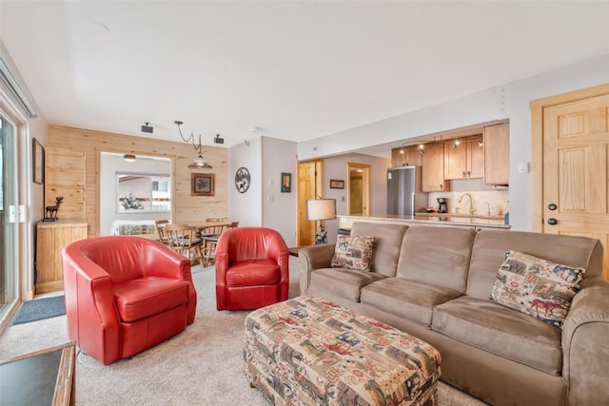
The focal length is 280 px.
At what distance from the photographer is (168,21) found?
199 cm

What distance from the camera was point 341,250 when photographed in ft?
9.32

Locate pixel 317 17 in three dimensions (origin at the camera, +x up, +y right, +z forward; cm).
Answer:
(131, 9, 196)

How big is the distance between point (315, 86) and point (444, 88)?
1487 mm

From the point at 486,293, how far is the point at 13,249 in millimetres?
4590

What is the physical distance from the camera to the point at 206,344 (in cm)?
220

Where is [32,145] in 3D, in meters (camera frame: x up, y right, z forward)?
(0.70, -3.29, 3.36)

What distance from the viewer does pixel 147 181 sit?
347 inches

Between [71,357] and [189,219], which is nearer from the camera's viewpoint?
[71,357]

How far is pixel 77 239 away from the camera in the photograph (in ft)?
11.8

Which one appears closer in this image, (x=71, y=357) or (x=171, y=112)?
(x=71, y=357)

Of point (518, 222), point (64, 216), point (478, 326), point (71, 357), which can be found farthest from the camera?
point (64, 216)

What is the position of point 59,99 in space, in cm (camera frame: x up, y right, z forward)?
(132, -313, 354)

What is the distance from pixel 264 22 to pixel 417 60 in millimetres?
1426

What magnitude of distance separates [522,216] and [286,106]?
3.08 m

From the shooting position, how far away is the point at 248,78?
115 inches

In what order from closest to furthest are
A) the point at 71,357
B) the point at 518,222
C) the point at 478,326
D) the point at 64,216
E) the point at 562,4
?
the point at 71,357 → the point at 478,326 → the point at 562,4 → the point at 518,222 → the point at 64,216

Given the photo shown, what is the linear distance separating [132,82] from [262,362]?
10.1ft

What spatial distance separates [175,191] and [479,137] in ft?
20.2

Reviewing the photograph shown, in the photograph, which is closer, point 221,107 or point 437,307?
point 437,307

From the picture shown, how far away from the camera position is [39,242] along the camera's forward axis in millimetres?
3416

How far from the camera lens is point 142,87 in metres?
3.15

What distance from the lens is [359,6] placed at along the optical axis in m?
1.84
